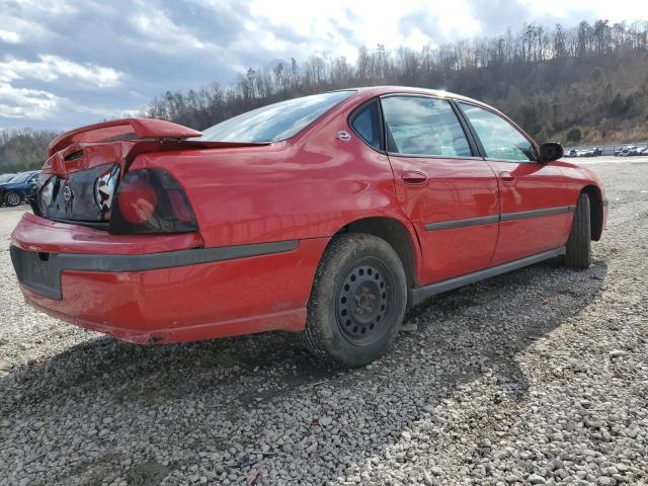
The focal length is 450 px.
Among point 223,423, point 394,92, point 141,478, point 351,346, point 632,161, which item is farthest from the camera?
point 632,161

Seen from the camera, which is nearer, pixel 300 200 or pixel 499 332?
pixel 300 200

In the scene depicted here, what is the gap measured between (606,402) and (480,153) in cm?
178

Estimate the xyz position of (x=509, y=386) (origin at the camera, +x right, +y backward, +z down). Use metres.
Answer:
(0.91, -2.20, 0.70)

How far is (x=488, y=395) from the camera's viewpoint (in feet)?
6.99

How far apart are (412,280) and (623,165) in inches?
1018

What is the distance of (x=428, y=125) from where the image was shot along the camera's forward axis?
2934 mm

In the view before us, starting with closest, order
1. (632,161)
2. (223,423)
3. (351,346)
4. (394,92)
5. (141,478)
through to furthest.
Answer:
(141,478) → (223,423) → (351,346) → (394,92) → (632,161)

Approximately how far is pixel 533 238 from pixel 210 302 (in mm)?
2730

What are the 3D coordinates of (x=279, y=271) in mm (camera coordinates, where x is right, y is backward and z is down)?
(-199, -2043, 130)

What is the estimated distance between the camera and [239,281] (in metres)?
1.94

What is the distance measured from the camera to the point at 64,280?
1.94 metres

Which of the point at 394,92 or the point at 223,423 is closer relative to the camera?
the point at 223,423

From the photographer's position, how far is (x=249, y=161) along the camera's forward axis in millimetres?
1968

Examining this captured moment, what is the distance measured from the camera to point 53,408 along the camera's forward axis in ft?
7.01

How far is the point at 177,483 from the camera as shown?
1611mm

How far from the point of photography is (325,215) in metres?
2.15

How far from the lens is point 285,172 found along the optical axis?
80.4 inches

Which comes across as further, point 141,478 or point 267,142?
point 267,142

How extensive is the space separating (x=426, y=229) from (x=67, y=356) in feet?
7.39

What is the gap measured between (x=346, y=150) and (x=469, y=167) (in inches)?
41.0

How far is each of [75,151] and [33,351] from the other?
143 centimetres

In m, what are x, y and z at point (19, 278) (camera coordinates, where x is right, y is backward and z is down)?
(-1.59, -2.36, 0.19)
